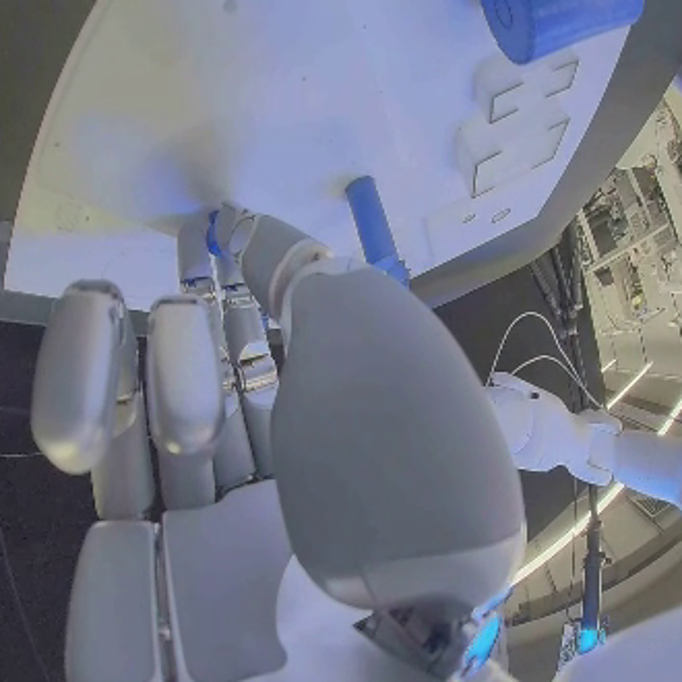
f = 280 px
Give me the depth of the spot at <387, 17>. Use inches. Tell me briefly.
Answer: The spot at <387, 17> is at a depth of 2.7 inches.
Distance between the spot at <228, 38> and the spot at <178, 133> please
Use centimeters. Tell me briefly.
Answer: The distance of the spot at <228, 38> from the spot at <178, 133> is about 3.8 centimeters.
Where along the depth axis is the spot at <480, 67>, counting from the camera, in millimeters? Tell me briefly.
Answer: Relative to the camera, the spot at <480, 67> sits at a depth of 94 millimeters.
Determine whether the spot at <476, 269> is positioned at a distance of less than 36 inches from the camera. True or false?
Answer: true
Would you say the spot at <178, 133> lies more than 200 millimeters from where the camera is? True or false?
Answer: false
